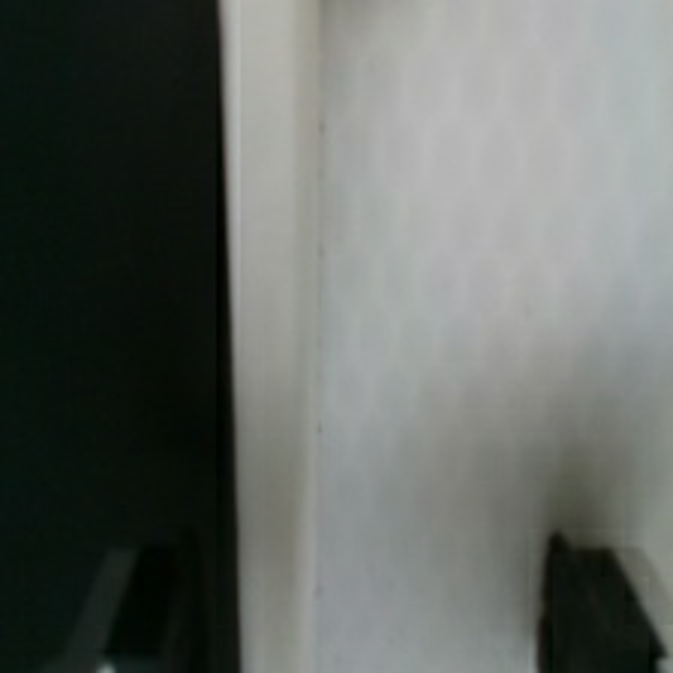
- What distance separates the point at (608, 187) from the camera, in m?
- It's about 0.071 m away.
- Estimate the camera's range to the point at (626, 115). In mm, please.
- Somewhere near 69 mm.
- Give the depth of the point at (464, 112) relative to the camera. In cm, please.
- Looks like 7.0 cm.
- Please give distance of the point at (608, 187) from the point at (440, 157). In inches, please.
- 1.0 in
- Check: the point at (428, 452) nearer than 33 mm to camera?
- No.
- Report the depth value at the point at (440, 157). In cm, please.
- It's roughly 7.2 cm from the lens.
